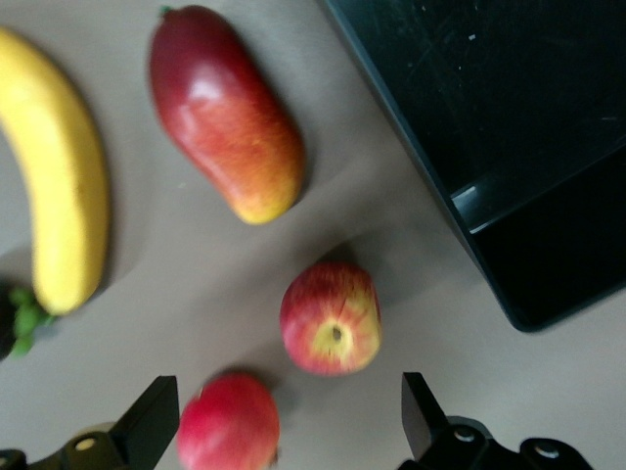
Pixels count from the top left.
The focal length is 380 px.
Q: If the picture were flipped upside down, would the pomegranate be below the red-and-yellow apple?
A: No.
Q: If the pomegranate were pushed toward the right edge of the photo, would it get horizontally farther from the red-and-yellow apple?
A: No.
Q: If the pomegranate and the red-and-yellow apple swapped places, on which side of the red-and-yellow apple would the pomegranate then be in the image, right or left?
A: Right.
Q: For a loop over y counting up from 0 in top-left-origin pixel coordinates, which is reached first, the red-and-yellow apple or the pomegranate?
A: The red-and-yellow apple.
